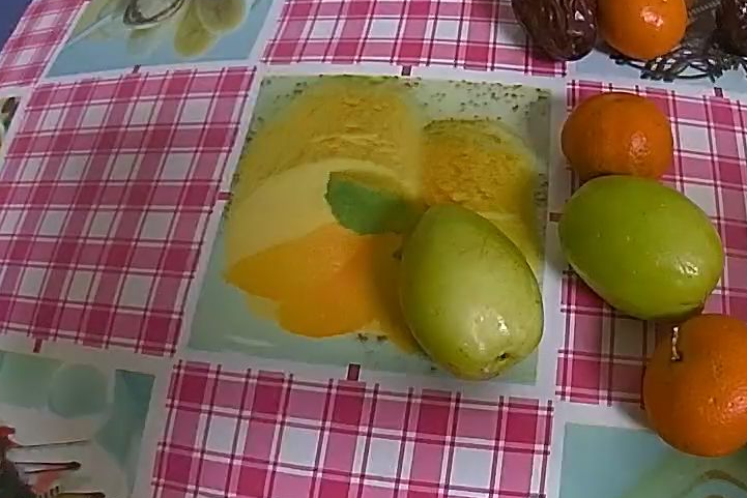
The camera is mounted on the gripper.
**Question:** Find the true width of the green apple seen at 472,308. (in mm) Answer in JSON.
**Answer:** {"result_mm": 36}

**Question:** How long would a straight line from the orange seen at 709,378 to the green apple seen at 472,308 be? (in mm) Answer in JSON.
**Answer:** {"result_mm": 65}

